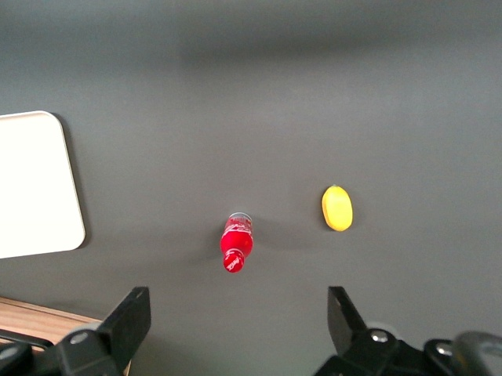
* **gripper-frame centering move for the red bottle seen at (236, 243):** 1.9 centimeters to the left; 6.7 centimeters down
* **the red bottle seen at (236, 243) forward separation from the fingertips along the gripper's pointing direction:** 29.3 centimeters
